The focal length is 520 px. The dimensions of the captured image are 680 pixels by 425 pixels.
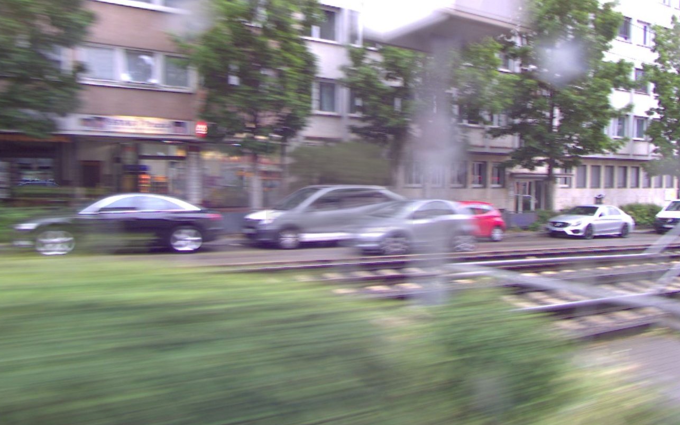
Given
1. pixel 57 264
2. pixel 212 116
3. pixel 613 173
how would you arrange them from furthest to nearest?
pixel 613 173 > pixel 212 116 > pixel 57 264

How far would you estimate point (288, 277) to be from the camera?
821cm

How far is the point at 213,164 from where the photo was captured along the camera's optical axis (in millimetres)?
25940

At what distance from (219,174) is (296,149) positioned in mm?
3621

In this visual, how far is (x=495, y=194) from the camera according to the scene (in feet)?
96.7

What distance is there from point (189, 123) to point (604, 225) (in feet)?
58.3

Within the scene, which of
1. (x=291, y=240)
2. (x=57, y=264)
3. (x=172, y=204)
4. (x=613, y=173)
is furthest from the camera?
(x=613, y=173)

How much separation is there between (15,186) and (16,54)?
10.2 metres

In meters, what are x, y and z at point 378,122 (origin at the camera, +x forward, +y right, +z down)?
(19.71, 1.45, -3.27)

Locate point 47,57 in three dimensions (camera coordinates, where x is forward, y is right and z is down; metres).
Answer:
(13.06, -7.39, -3.76)

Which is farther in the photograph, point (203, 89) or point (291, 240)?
point (203, 89)

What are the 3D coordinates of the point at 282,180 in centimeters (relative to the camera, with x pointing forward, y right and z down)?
(2265, -252, -134)

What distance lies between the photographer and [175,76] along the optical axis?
19.7 m

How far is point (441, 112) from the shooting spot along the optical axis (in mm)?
3516

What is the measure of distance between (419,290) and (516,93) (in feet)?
56.9

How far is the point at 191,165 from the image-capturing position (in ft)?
67.3

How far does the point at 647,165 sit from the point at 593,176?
3171mm

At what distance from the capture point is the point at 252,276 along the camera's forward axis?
9177 mm

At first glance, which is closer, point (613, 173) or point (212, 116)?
point (212, 116)

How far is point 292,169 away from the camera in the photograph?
74.9 feet

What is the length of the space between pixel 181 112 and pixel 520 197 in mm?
20557

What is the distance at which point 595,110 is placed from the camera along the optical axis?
2361 centimetres

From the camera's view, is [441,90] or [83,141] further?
[83,141]
